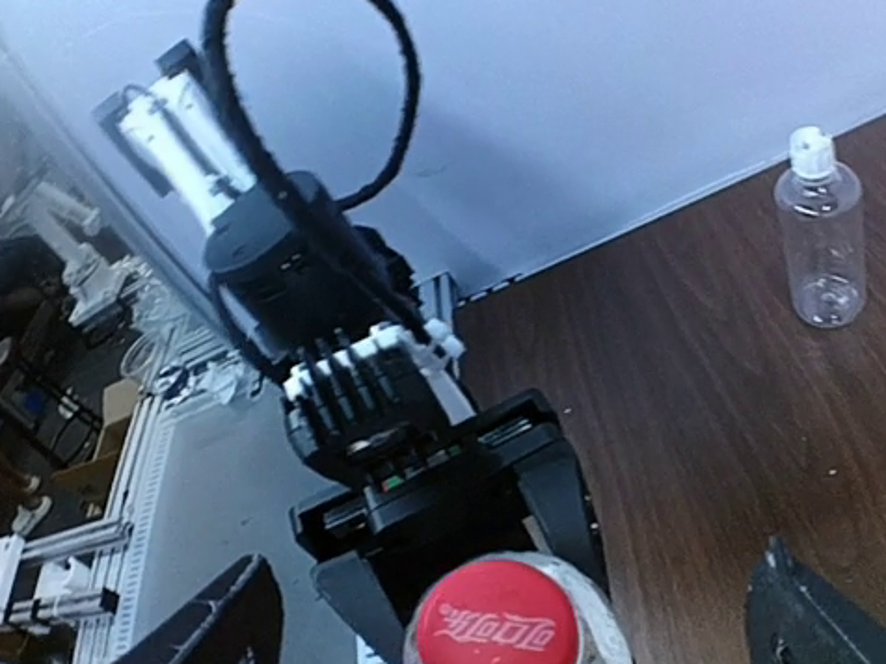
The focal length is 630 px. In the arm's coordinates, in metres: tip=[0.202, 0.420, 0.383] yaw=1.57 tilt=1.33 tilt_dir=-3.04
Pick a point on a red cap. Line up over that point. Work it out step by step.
Red cap: at (496, 631)
Going straight down, the gripper lands at: (536, 615)
Offset right in the image ≈ -0.007 m
Offset up in the image ≈ -0.003 m
Image right, in the arm's axes = (cos(yaw), sin(yaw)) = (cos(1.57), sin(1.57)) = (0.001, 1.000)
Image up, in the arm's axes = (-sin(yaw), cos(yaw)) = (-1.000, 0.001)
Move = offset right × image right + offset up × image up = -0.007 × (0.001, 1.000) + (-0.003) × (-1.000, 0.001) = (0.003, -0.007) m
Target = tip + move = (0.202, 0.420) + (0.003, -0.007) = (0.205, 0.413) m
Length of the move = √(0.003² + (-0.007)²) = 0.008 m
Lined up before moving (within 0.02 m)? 0.008 < 0.02, so yes
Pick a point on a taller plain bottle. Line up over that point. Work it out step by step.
Taller plain bottle: at (823, 250)
Going straight down, the gripper lands at: (536, 615)
Offset right in the image ≈ 0.155 m
Offset up in the image ≈ 0.314 m
Image right, in the arm's axes = (cos(yaw), sin(yaw)) = (cos(1.57), sin(1.57)) = (0.001, 1.000)
Image up, in the arm's axes = (-sin(yaw), cos(yaw)) = (-1.000, 0.001)
Move = offset right × image right + offset up × image up = 0.155 × (0.001, 1.000) + 0.314 × (-1.000, 0.001) = (-0.314, 0.155) m
Target = tip + move = (0.202, 0.420) + (-0.314, 0.155) = (-0.112, 0.575) m
Length of the move = √((-0.314)² + 0.155²) = 0.350 m
Lined up before moving (within 0.02 m)? 0.350 ≥ 0.02, so no
